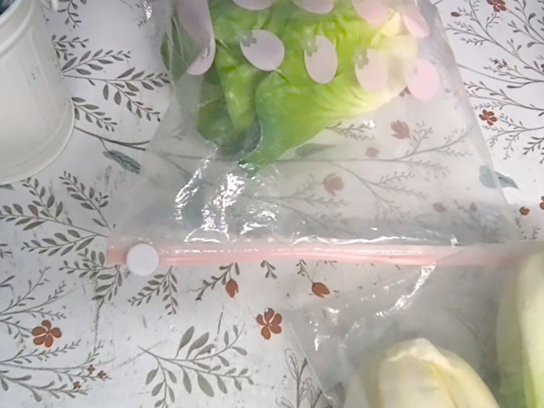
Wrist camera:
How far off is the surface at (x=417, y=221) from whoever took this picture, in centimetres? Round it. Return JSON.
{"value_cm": 35}
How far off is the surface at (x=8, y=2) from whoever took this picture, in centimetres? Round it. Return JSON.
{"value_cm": 23}
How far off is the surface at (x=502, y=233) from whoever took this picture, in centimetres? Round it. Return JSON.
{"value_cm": 36}
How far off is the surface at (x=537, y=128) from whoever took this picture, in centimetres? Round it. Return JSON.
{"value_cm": 41}
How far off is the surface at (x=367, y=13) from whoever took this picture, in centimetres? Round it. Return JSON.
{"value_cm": 31}
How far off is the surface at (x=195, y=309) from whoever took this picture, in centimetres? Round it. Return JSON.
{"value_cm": 30}
